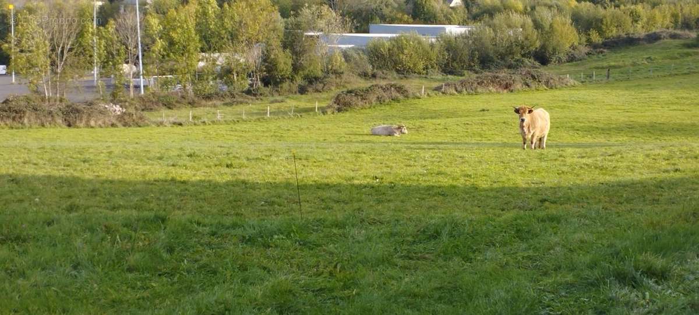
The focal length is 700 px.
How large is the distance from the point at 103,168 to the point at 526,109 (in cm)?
1535

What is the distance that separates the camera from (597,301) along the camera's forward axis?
6.12 metres

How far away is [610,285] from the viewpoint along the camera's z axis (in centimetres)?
646

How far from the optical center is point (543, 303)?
20.4 ft

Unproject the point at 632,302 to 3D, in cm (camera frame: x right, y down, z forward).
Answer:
(245, 125, 602)

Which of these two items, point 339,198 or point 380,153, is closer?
point 339,198

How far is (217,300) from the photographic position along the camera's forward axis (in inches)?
259

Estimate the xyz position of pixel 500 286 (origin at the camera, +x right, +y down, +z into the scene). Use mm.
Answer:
(1459, 1246, 6715)

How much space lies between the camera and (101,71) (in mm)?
66750

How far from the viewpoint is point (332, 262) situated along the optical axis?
7910 millimetres

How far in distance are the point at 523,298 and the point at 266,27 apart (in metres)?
67.1

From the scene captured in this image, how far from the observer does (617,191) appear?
14.2 metres

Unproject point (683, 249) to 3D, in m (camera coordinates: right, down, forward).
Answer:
(3.52, 0.97, 7.34)

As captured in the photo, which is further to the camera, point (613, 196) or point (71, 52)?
point (71, 52)

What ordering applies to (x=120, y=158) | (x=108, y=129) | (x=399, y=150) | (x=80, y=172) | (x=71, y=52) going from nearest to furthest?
(x=80, y=172), (x=120, y=158), (x=399, y=150), (x=108, y=129), (x=71, y=52)

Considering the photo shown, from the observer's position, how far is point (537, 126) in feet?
88.0

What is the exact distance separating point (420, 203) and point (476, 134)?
23784 millimetres

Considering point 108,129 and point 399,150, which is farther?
point 108,129

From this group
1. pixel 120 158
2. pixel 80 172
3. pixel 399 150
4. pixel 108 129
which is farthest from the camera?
pixel 108 129

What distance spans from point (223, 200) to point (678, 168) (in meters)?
12.1

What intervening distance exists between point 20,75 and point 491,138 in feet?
150

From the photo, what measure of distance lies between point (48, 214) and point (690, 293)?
8.63 m

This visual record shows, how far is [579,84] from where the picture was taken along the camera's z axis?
214ft
